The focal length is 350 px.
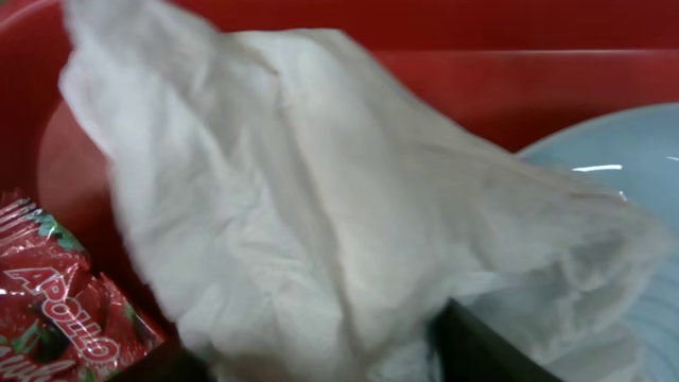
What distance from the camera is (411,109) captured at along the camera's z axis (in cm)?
9.1

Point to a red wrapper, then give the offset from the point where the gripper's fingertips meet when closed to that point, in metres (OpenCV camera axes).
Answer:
(53, 308), offset (-0.072, -0.004, -0.009)

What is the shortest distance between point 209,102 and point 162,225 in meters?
0.028

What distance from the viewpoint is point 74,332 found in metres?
0.087

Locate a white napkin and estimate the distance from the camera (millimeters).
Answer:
(317, 191), 77 millimeters

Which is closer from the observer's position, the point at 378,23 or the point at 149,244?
the point at 149,244

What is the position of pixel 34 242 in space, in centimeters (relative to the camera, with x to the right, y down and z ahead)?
(-7.7, 1.3, 8.6)

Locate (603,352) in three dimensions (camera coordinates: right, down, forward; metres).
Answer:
(0.077, 0.047, 0.100)

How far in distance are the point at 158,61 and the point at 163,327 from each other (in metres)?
0.071

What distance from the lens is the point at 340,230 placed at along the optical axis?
0.249 ft

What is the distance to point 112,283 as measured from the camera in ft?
0.296

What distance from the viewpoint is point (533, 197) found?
0.089 meters

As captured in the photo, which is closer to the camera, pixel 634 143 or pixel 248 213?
pixel 248 213

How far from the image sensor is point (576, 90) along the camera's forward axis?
103mm

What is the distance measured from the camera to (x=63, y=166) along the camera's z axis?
9.6cm

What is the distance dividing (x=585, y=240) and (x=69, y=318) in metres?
0.138

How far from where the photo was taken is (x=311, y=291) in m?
0.071

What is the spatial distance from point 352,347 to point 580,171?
0.275ft
